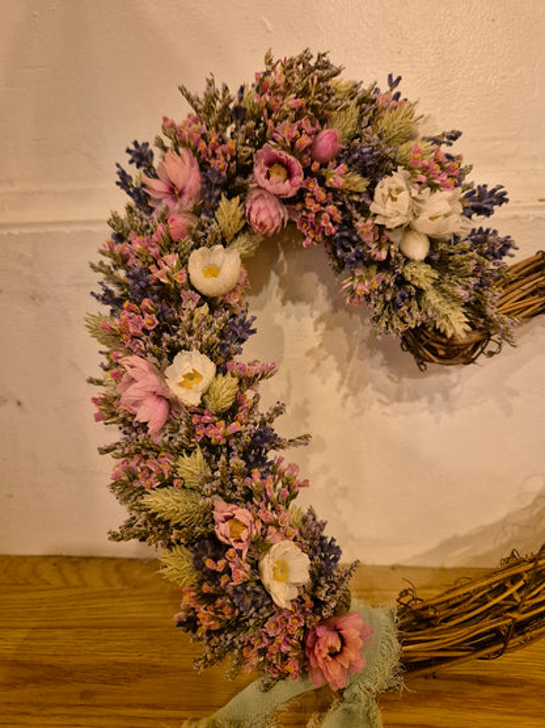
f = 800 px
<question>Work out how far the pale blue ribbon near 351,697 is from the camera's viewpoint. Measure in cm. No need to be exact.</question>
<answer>about 44 cm</answer>
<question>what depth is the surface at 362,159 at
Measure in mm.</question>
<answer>about 431 mm</answer>
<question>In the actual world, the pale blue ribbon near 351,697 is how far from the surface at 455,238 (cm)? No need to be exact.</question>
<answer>about 26 cm</answer>
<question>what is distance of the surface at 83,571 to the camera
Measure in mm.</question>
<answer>about 589 mm</answer>
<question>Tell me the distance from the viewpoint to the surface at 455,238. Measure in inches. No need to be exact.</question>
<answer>about 17 in</answer>
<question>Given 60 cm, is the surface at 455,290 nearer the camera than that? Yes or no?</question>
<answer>yes</answer>
